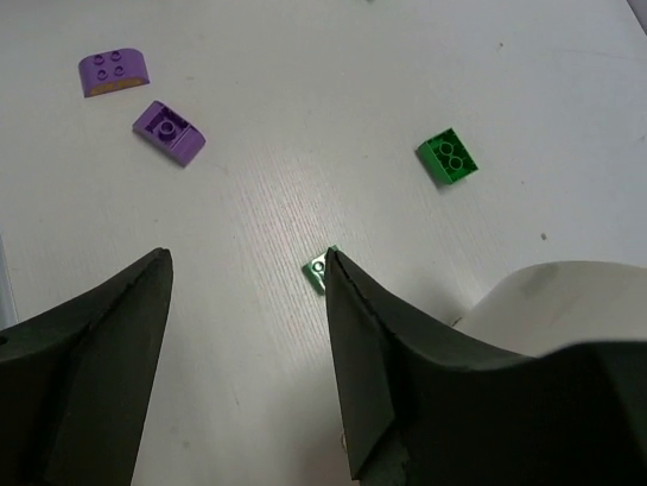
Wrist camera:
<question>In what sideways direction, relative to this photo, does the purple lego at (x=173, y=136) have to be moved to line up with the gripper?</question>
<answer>Right.</answer>
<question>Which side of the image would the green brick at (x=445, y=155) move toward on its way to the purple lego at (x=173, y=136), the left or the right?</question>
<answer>Left.</answer>
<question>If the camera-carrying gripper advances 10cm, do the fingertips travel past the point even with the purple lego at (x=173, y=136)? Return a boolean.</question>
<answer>False</answer>
